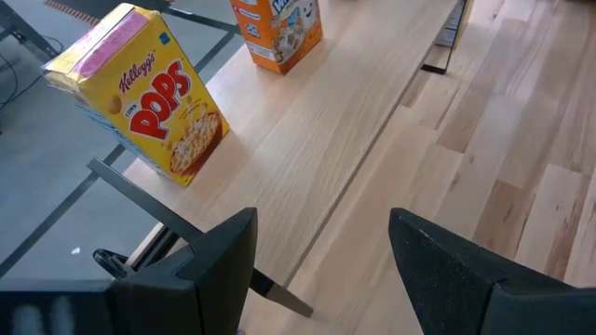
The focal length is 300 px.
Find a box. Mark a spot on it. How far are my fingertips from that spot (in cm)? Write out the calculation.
Where the fingertips would meet: pixel (328, 222), depth ~ 11.0 cm
Box: pixel (125, 71), depth ~ 18.9 cm
Ahead = object depth - fingertip depth = 18.9 - 11.0 = 7.9 cm
Right of the fingertips ~ -12.1 cm
Down from the fingertips ~ -8.1 cm
Straight-line distance = sqrt(ahead**2 + right**2 + down**2) = sqrt(7.9**2 + (-12.1)**2 + (-8.1)**2) = 16.6 cm
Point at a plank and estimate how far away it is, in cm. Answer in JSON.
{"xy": [307, 116], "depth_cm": 28.3}
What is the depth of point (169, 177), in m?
0.251
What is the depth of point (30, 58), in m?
2.425
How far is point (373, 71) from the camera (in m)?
0.296
